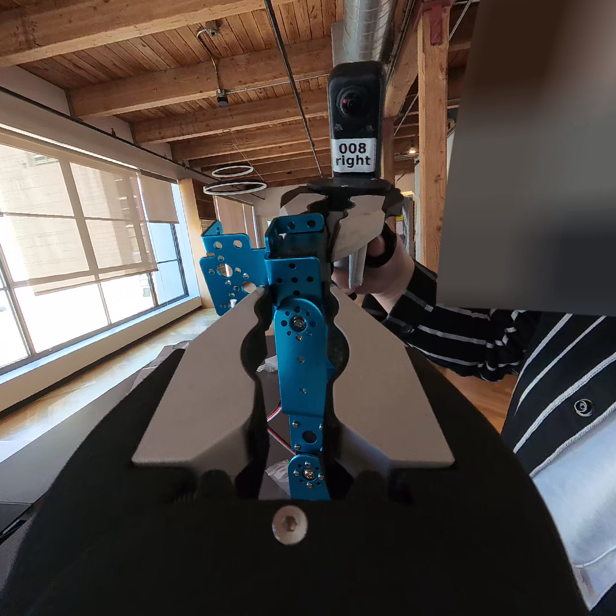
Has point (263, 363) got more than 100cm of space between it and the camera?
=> No
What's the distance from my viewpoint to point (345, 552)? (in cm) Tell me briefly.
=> Point (345, 552) lies at roughly 4.6cm from the camera.
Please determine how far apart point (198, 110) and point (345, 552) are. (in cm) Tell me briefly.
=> Going straight from point (198, 110) to point (345, 552) covers 590.3cm.
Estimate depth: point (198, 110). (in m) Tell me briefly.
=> Seen from the camera, point (198, 110) lies at a depth of 4.749m.
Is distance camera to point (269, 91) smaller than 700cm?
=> Yes
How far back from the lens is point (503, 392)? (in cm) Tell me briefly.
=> From the lens, point (503, 392) is about 229.5cm away.
